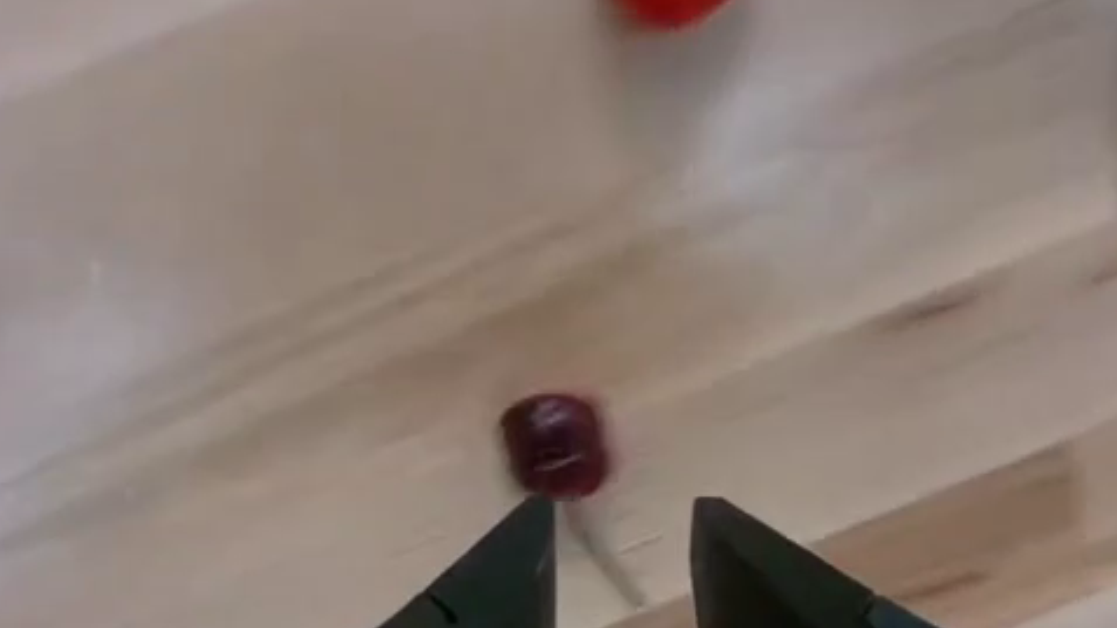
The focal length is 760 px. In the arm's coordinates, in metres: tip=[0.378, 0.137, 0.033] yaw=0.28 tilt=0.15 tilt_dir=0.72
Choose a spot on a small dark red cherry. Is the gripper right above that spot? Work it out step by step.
Small dark red cherry: pixel (549, 422)
Spot straight below the gripper: (597, 458)
Error right in the picture ~ -0.009 m
Error up in the picture ~ 0.007 m
Picture right, in the arm's axes = (cos(yaw), sin(yaw)) = (cos(0.28), sin(0.28)) = (0.961, 0.276)
Picture up, in the arm's axes = (-sin(yaw), cos(yaw)) = (-0.276, 0.961)
Move = error right * picture right + error up * picture up = -0.009 * (0.961, 0.276) + 0.007 * (-0.276, 0.961) = (-0.011, 0.004) m
Target = tip + move = (0.378, 0.137) + (-0.011, 0.004) = (0.367, 0.141) m
Length of the move = sqrt((-0.011)**2 + 0.004**2) = 0.012 m
Lined up (within 0.02 m)? 0.012 < 0.02, so yes
